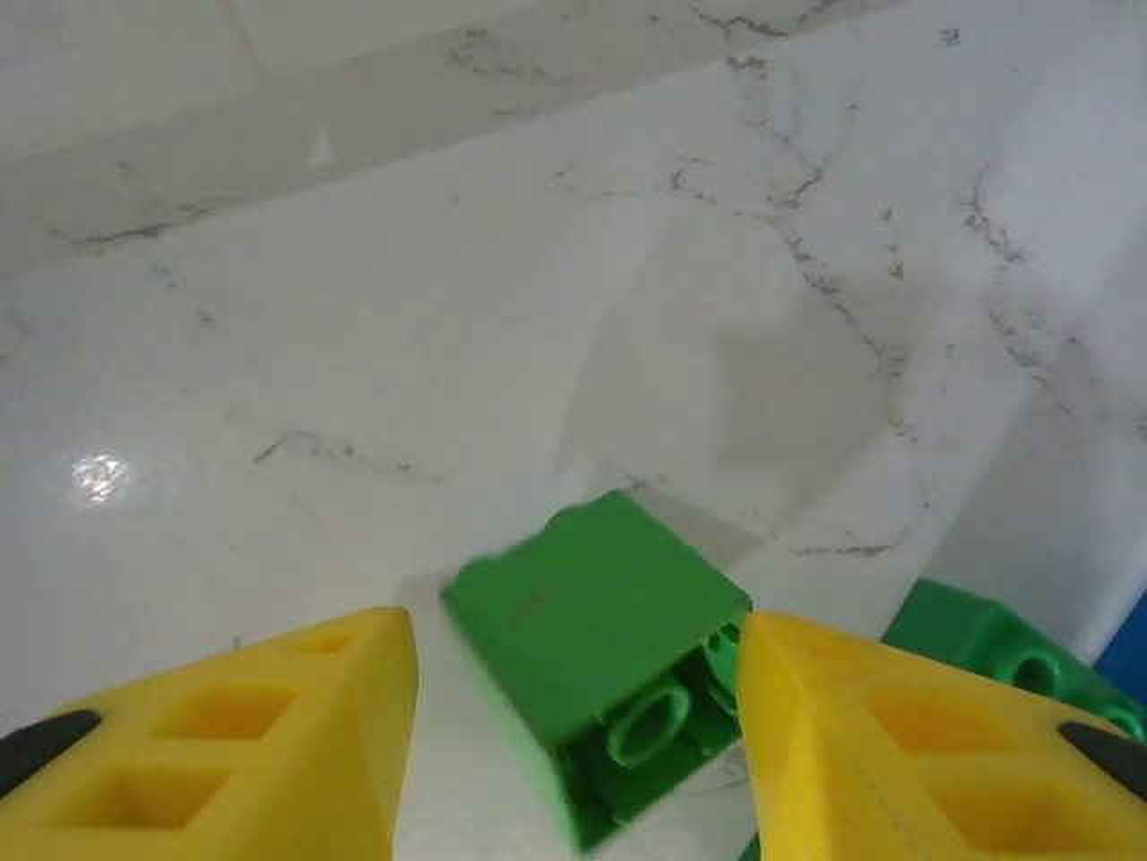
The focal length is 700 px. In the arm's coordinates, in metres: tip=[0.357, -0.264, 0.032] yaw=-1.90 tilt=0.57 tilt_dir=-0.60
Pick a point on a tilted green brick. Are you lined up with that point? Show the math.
Tilted green brick: at (583, 619)
Spot straight below the gripper: (578, 646)
Offset right in the picture ≈ -0.001 m
Offset up in the picture ≈ 0.005 m
Picture right, in the arm's axes = (cos(yaw), sin(yaw)) = (cos(-1.90), sin(-1.90)) = (-0.323, -0.946)
Picture up, in the arm's axes = (-sin(yaw), cos(yaw)) = (0.946, -0.323)
Move = offset right × picture right + offset up × picture up = -0.001 × (-0.323, -0.946) + 0.005 × (0.946, -0.323) = (0.005, -0.001) m
Target = tip + move = (0.357, -0.264) + (0.005, -0.001) = (0.362, -0.265) m
Distance to move = √(0.005² + (-0.001)²) = 0.005 m
Lined up (within 0.02 m)? 0.005 < 0.02, so yes
